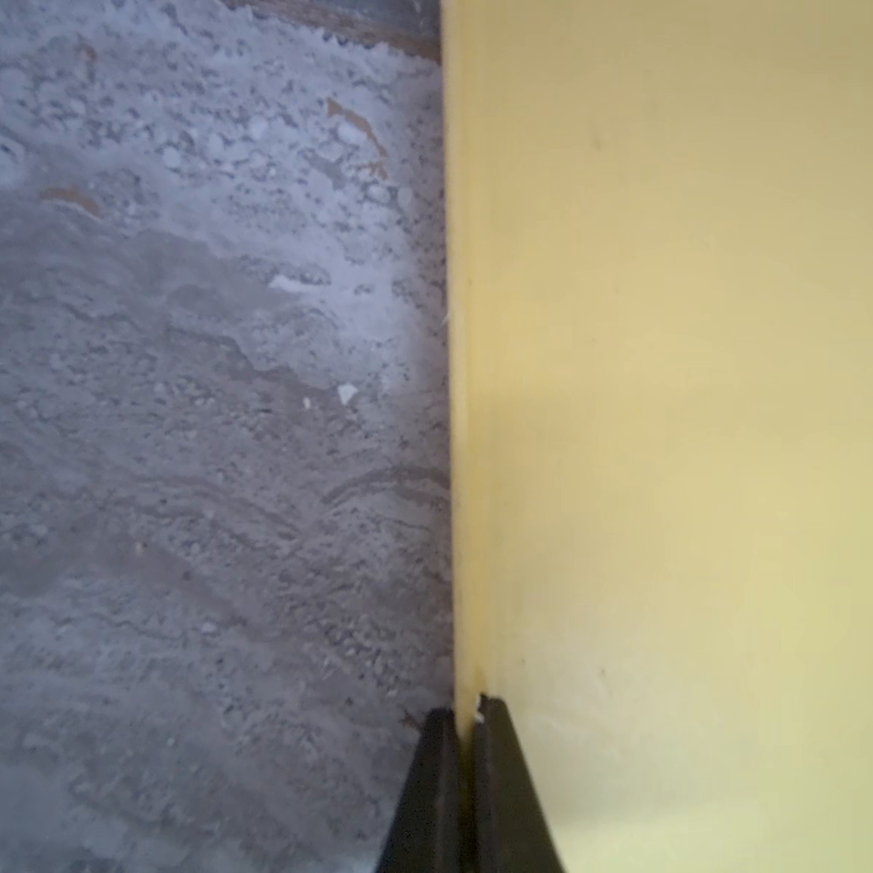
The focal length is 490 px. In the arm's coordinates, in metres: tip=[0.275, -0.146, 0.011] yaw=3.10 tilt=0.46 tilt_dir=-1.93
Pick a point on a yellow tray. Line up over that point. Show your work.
Yellow tray: at (815, 228)
Going straight down, the gripper lands at: (464, 713)
Gap right in the picture ≈ 0.069 m
Gap up in the picture ≈ 0.090 m
Picture right, in the arm's axes = (cos(yaw), sin(yaw)) = (cos(3.10), sin(3.10)) = (-0.999, 0.042)
Picture up, in the arm's axes = (-sin(yaw), cos(yaw)) = (-0.042, -0.999)
Move = gap right * picture right + gap up * picture up = 0.069 * (-0.999, 0.042) + 0.090 * (-0.042, -0.999) = (-0.073, -0.087) m
Target = tip + move = (0.275, -0.146) + (-0.073, -0.087) = (0.202, -0.233) m
Distance to move = sqrt((-0.073)^2 + (-0.087)^2) = 0.114 m
Already lined up (within 0.02 m)? 0.114 >= 0.02, so no
